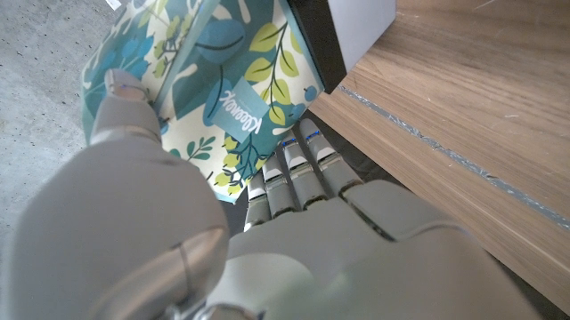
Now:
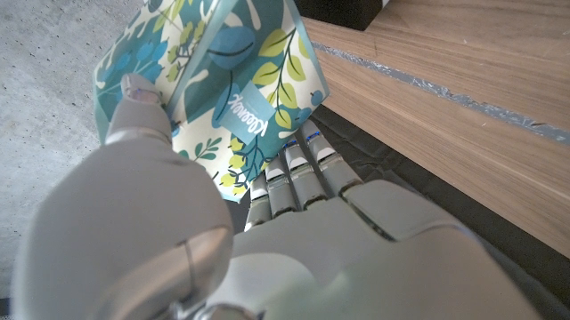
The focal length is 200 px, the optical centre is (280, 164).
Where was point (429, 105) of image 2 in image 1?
[404, 139]
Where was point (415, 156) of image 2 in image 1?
[396, 174]
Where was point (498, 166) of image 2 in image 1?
[464, 199]
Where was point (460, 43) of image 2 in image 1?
[424, 99]
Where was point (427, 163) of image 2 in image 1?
[407, 182]
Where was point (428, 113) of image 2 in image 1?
[404, 145]
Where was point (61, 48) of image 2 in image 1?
[49, 46]
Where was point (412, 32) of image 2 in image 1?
[385, 79]
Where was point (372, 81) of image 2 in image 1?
[355, 107]
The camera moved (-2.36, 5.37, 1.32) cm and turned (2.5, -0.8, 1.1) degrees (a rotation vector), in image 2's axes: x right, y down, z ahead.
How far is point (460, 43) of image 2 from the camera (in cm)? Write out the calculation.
In image 1: (424, 99)
Lens distortion: small, but non-square pixels can throw off triangulation
Estimated depth ≈ 19.8 cm
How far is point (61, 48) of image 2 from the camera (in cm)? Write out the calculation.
In image 1: (49, 46)
Lens distortion: small, but non-square pixels can throw off triangulation
Estimated depth ≈ 76.3 cm
